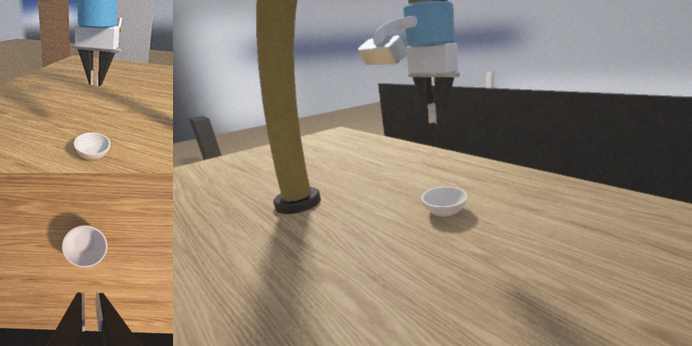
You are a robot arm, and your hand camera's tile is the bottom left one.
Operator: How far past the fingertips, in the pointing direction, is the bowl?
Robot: 6.5 inches forward.
